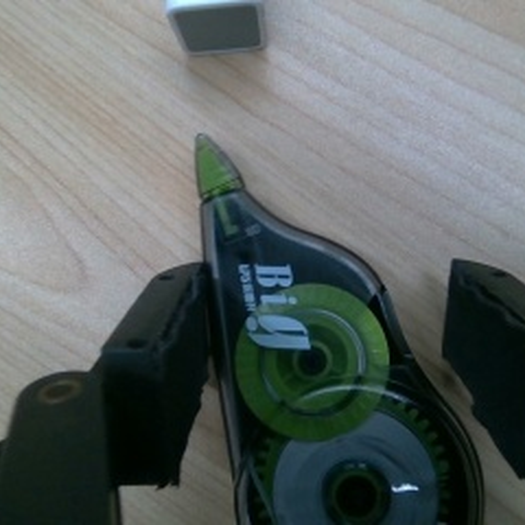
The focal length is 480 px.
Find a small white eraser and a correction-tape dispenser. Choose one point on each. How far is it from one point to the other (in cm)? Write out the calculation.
Small white eraser: pixel (219, 25), depth ≈ 10.0 cm
Correction-tape dispenser: pixel (316, 372), depth ≈ 8.3 cm
Difference across the image ≈ 7.2 cm
Depth difference = 10.0 - 8.3 = 1.7 cm
Total distance = √(difference across the image² + depth difference²) = √(7.2² + 1.7²) = 7.4 cm
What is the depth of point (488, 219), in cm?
11.0
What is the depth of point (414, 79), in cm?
11.3
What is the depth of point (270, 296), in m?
0.09
